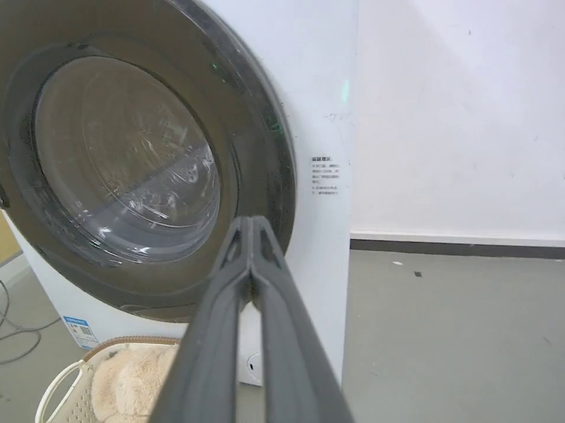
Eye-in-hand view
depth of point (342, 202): 34.5 centimetres
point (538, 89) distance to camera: 70.0 centimetres
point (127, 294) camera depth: 45.4 centimetres
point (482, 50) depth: 67.6 centimetres
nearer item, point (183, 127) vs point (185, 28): point (185, 28)
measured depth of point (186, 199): 43.1 centimetres
